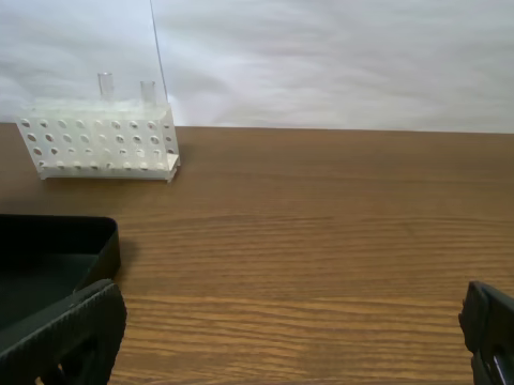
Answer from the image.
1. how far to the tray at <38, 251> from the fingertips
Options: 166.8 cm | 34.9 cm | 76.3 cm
34.9 cm
